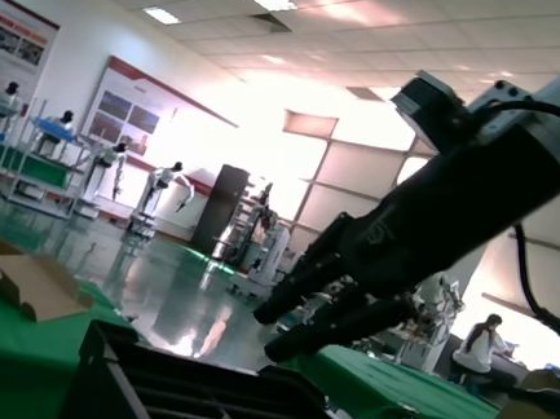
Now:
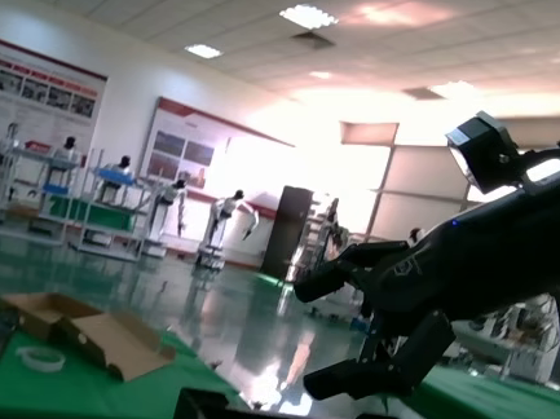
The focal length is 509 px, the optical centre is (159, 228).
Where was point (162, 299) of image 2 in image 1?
[89, 259]
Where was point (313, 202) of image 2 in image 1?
[248, 184]
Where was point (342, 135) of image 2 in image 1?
[284, 122]
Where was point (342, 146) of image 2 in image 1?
[282, 134]
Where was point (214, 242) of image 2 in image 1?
[147, 210]
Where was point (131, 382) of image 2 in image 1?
[43, 323]
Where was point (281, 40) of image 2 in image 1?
[239, 18]
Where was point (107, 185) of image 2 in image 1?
[47, 138]
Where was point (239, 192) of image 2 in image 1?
[179, 164]
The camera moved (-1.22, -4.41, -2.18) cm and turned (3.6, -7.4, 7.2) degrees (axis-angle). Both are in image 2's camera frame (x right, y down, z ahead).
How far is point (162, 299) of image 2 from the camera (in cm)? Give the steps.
Same point in image 1: (89, 259)
Lens distortion: small
Corrected for the turn = (89, 259) rotated by (-3.6, 7.4, -7.2) degrees = (161, 295)
Shift in y = 295 - 299 = -4 px, too small to triangulate
Estimated depth ~ 539.6 cm
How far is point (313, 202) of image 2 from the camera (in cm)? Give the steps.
Same point in image 1: (248, 184)
Lens distortion: small
Corrected for the turn = (248, 184) rotated by (-3.6, 7.4, -7.2) degrees = (313, 200)
Shift in y = 200 - 202 = -2 px, too small to triangulate
Estimated depth ~ 799.2 cm
